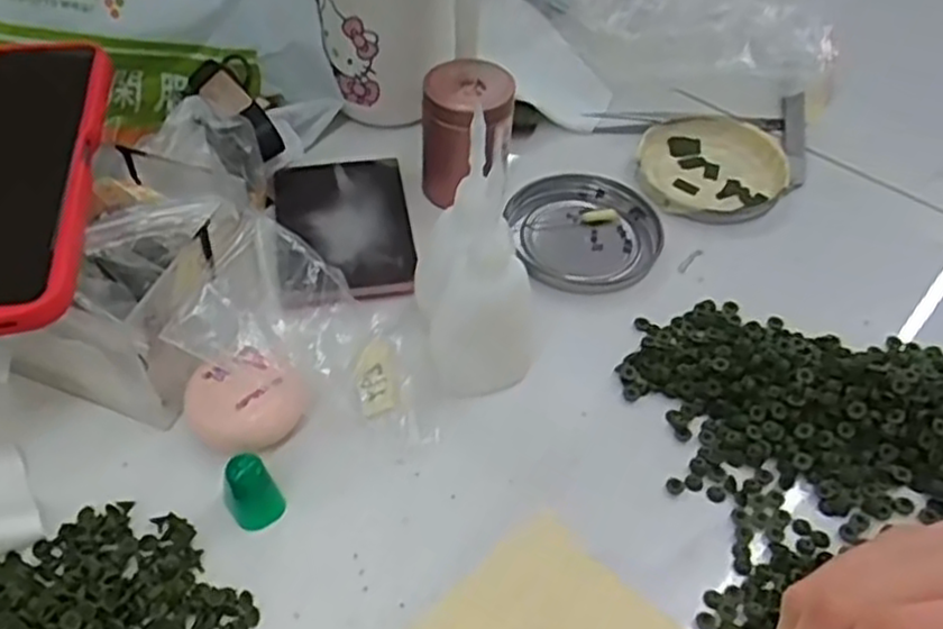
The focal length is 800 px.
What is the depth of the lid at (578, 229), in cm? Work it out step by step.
Opposite edges: (513, 233), (664, 233)
True size ≈ 7.8 cm
Size in pixels = 664 - 513 = 151 px
Depth = focal length × true size / size in pixels = 800 × 7.8 / 151 = 41.3 cm
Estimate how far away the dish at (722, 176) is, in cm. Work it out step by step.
Opposite edges: (636, 169), (790, 169)
True size ≈ 8.5 cm
Size in pixels = 790 - 636 = 154 px
Depth = focal length × true size / size in pixels = 800 × 8.5 / 154 = 44.2 cm
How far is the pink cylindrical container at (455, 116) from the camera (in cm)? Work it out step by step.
Opposite edges: (450, 60), (449, 206)
True size ≈ 7.5 cm
Size in pixels = √((450 - 449)² + (206 - 60)²) = 146 px
Depth = focal length × true size / size in pixels = 800 × 7.5 / 146 = 41.1 cm
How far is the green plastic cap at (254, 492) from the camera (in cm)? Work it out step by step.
Opposite edges: (229, 459), (269, 526)
True size ≈ 3.0 cm
Size in pixels = √((269 - 229)² + (526 - 459)²) = 78 px
Depth = focal length × true size / size in pixels = 800 × 3.0 / 78 = 30.8 cm
